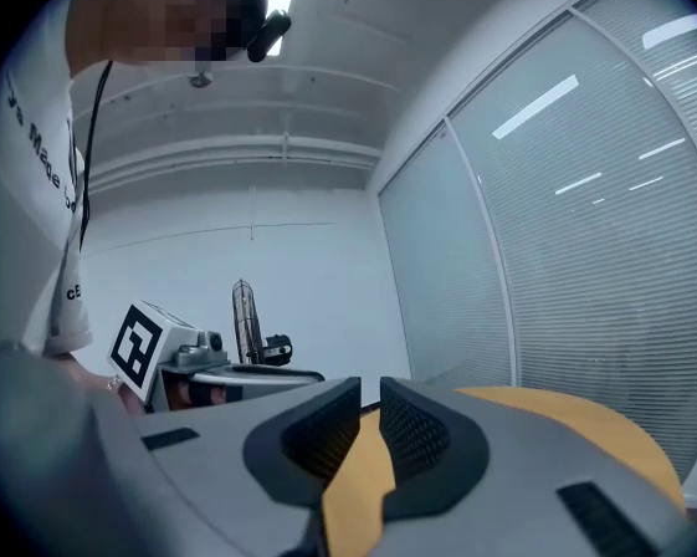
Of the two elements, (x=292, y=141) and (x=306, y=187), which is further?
(x=306, y=187)

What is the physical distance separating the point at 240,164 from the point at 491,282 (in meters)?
2.728

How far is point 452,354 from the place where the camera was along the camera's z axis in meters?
1.238

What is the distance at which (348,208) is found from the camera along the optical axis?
7.238 ft

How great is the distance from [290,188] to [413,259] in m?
1.599

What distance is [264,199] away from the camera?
193.7cm

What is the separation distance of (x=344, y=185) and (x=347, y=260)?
101.2cm

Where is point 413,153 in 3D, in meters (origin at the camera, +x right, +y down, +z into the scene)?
(0.535, -1.086, 1.393)

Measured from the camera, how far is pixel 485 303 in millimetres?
971

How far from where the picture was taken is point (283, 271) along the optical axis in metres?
1.846

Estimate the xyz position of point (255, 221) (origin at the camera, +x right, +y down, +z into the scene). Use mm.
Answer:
(-988, -594, 1866)

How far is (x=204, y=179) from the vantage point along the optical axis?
177.2cm

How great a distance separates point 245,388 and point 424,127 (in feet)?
6.018

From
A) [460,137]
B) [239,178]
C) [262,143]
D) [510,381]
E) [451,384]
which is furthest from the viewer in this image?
[239,178]

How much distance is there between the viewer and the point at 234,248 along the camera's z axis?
175.7 centimetres

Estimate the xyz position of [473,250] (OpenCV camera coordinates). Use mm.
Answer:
(780, -180, 1020)

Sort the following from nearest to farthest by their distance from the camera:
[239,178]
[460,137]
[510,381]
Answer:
[510,381]
[460,137]
[239,178]

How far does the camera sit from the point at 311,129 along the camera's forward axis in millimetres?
2043

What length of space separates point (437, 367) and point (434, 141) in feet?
6.078

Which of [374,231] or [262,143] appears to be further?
[374,231]

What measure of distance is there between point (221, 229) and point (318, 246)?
3.401ft

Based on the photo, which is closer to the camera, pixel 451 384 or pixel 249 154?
pixel 451 384

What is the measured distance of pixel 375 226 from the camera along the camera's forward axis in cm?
215.8
